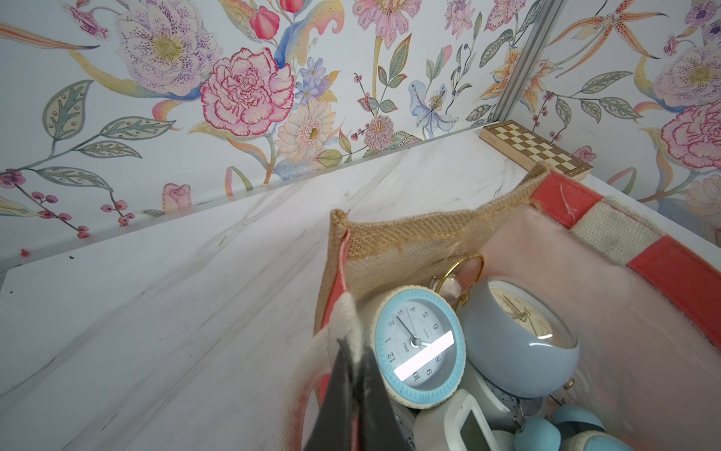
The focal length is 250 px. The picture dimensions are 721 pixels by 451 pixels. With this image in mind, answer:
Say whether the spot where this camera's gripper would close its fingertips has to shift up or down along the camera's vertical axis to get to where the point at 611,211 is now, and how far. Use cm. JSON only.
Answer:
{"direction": "up", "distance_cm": 5.5}

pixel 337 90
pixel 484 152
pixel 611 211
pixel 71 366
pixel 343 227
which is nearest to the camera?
pixel 343 227

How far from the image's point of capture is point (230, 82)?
1.315 ft

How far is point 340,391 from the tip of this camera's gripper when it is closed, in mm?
24

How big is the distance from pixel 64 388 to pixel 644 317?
0.533 m

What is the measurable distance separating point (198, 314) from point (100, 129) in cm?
27.9

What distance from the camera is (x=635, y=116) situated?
0.584m

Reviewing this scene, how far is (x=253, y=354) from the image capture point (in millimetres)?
308

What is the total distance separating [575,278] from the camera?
19.8cm

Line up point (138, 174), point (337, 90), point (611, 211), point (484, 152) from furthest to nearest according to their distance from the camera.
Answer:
point (484, 152)
point (337, 90)
point (138, 174)
point (611, 211)

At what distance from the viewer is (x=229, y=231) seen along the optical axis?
0.427 m

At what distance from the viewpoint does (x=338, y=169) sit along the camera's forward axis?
1.851 ft

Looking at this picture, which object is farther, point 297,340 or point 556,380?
point 297,340

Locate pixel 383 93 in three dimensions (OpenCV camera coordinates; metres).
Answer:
(0.060, -0.267, 0.572)

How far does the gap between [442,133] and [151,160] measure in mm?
705

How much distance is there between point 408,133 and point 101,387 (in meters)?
0.704

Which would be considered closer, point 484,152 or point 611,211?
point 611,211

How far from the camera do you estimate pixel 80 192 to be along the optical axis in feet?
1.253

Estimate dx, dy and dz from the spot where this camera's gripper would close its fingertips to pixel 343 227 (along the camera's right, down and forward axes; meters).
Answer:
(-0.006, -0.047, 0.016)

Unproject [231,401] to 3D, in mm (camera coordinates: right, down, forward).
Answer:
(-138, 186, 276)

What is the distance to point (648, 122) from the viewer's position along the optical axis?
570mm

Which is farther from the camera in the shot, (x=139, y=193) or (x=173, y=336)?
(x=139, y=193)

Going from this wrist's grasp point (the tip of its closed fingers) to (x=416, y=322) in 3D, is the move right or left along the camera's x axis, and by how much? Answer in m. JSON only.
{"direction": "right", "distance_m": 0.046}

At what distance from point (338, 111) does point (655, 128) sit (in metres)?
0.709

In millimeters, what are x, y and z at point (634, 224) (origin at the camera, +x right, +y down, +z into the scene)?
(184, 3, 167)

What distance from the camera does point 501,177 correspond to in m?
0.591

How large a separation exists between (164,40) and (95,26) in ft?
0.214
